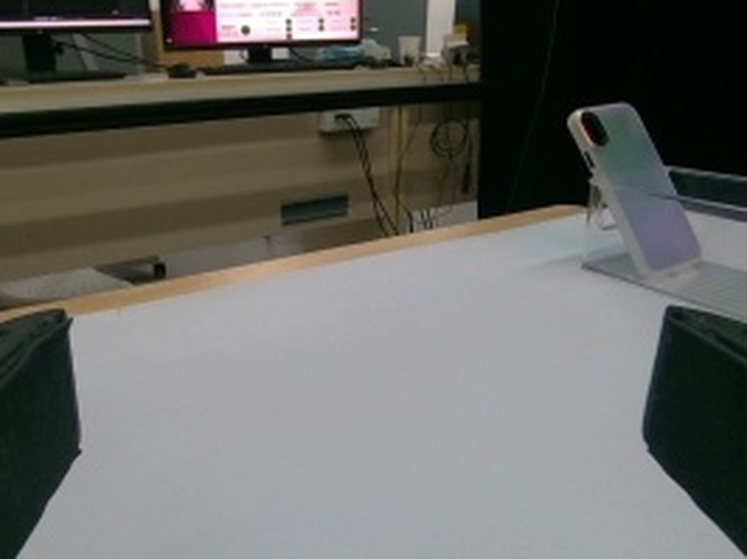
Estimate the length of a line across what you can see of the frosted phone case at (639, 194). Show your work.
True span ≈ 14.9 cm
Edges: (597, 107), (676, 271)
Span in pixels = √((676 - 597)² + (271 - 107)²) = 182 px
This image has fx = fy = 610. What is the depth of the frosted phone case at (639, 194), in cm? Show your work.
Distance = focal length × true span / span in pixels = 610 × 14.9 / 182 = 49.9 cm
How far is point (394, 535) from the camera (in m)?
0.233
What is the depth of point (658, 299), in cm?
44.1
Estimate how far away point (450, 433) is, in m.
0.293
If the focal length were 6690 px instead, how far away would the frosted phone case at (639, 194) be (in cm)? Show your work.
Distance = focal length × true span / span in pixels = 6690 × 14.9 / 182 = 547.7 cm
